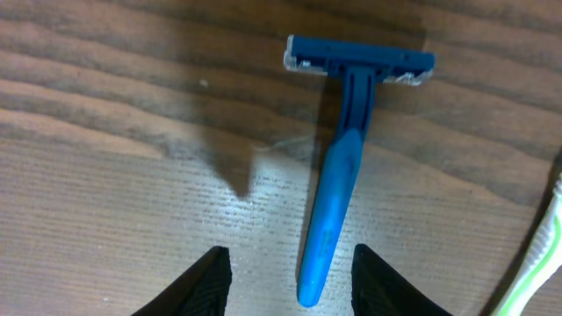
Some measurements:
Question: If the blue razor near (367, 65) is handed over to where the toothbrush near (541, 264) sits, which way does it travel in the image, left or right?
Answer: Right

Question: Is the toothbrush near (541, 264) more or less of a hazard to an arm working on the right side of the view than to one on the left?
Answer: More

